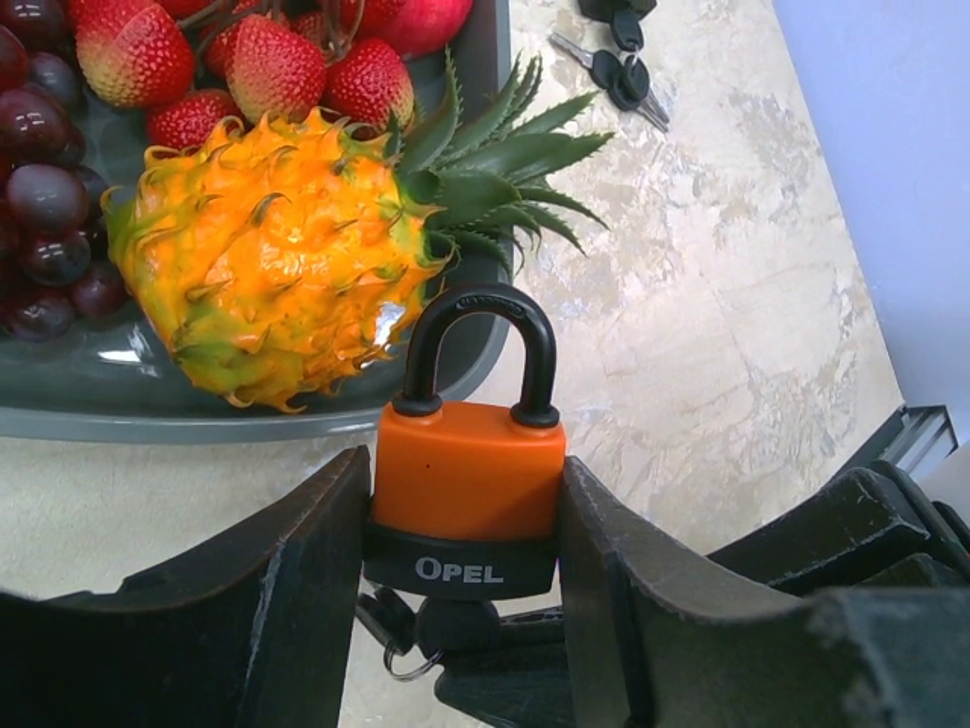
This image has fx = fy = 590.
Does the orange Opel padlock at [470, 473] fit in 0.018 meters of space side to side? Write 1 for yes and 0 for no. 0
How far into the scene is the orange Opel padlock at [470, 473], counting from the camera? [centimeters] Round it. Maybe 13 centimeters.
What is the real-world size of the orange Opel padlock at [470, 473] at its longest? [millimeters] About 71 millimeters, I think.
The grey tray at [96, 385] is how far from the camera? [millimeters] The grey tray at [96, 385] sits about 231 millimeters away.
